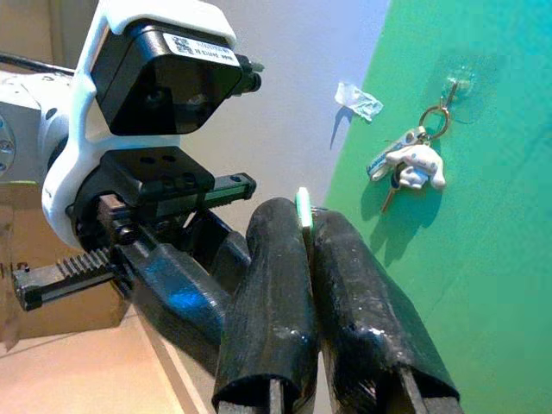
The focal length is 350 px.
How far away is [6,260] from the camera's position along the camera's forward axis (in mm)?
822

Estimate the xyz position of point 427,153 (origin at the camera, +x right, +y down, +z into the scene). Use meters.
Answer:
(0.127, -0.041, 0.293)

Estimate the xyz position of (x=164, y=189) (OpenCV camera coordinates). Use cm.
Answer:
(-4.3, -0.5, 13.2)

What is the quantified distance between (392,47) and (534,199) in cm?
18.1

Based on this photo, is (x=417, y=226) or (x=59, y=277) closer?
(x=59, y=277)

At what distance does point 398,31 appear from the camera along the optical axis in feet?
1.061

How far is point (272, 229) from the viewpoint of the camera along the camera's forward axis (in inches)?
3.14

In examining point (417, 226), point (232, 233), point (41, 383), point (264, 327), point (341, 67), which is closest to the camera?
point (264, 327)

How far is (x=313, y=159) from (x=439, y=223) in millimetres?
175

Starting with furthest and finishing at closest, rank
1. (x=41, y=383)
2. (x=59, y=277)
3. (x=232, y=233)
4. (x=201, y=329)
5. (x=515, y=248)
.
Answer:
(x=41, y=383)
(x=515, y=248)
(x=232, y=233)
(x=59, y=277)
(x=201, y=329)

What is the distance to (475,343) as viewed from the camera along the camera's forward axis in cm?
29.2

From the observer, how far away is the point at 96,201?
0.453 feet

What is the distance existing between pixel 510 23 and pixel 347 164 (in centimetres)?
18.3

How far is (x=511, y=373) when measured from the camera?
0.897 feet

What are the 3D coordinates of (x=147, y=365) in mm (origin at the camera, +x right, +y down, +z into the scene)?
(-355, 450, 954)

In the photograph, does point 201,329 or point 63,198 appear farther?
point 63,198

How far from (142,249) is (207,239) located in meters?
0.038

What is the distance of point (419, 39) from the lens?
308 millimetres

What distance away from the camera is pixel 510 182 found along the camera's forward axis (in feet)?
0.862

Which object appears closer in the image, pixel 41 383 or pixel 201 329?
pixel 201 329

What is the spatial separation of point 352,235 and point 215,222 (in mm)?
90

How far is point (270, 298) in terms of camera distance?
0.199 ft
